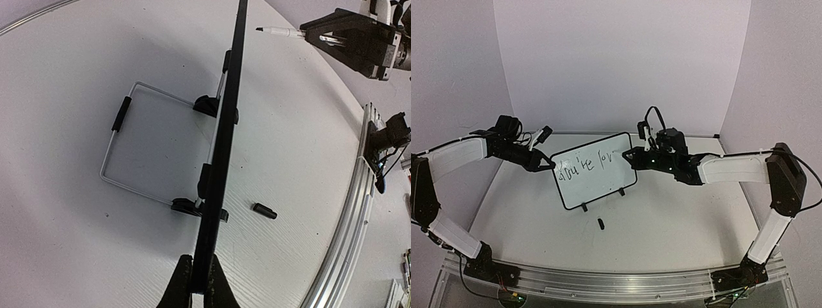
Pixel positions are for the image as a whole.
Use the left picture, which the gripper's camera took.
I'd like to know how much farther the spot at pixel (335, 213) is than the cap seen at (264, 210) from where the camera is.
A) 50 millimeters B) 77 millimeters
B

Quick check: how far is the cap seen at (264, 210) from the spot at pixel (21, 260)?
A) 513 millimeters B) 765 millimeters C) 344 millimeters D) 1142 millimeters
C

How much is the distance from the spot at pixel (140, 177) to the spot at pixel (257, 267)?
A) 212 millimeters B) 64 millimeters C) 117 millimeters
A

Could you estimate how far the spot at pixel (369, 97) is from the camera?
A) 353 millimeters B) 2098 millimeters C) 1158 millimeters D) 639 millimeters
D

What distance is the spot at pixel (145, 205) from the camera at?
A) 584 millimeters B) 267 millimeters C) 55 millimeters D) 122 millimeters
B

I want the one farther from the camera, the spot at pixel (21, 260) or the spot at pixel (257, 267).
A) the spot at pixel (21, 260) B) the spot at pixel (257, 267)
B

